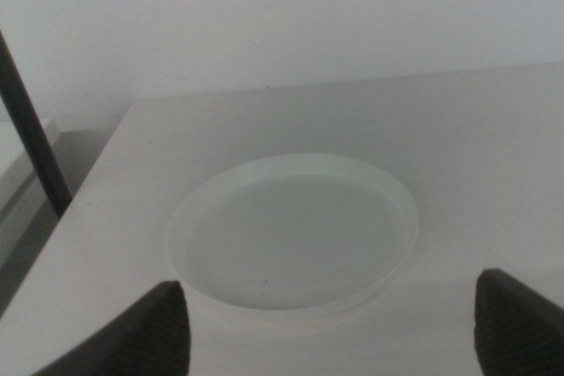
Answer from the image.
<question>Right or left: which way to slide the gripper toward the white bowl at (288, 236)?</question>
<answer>Left</answer>
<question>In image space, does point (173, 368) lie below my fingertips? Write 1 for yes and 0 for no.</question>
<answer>1</answer>
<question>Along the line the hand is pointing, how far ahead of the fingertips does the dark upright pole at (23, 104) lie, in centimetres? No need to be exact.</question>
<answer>Roughly 28 centimetres</answer>
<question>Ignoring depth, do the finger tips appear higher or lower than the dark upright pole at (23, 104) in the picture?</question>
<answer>Lower</answer>
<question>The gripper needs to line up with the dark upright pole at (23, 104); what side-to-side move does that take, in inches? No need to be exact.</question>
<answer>Left 10 inches</answer>
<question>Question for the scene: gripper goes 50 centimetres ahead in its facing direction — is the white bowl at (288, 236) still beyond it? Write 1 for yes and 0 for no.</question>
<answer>0</answer>
